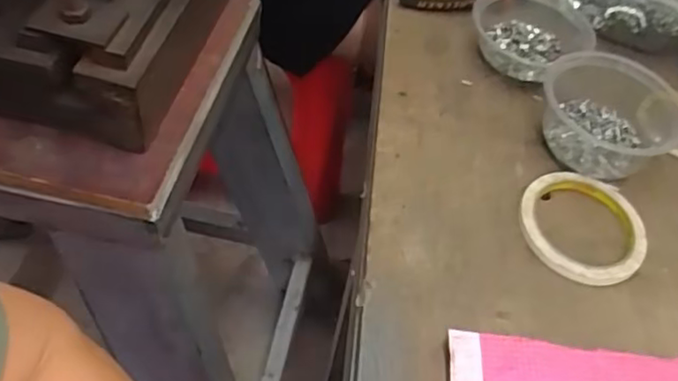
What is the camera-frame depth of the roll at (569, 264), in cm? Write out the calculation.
Edges: (521, 229), (645, 229)
Real span across the view ≈ 9.7 cm
Span in the image = 645 - 521 = 124 px
Focal length ≈ 650 px
Depth = focal length · real span / span in the image = 650 · 9.7 / 124 = 50.8 cm
